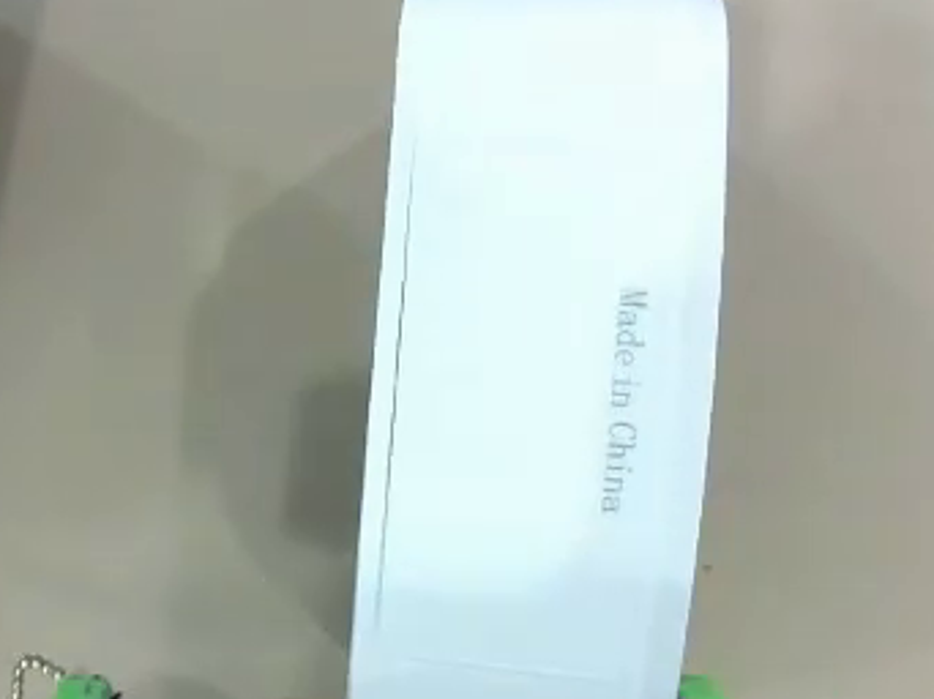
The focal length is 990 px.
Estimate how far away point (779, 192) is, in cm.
18.8
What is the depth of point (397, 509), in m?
0.14
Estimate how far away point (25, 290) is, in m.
0.21
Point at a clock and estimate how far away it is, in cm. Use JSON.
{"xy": [547, 378], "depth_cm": 12.9}
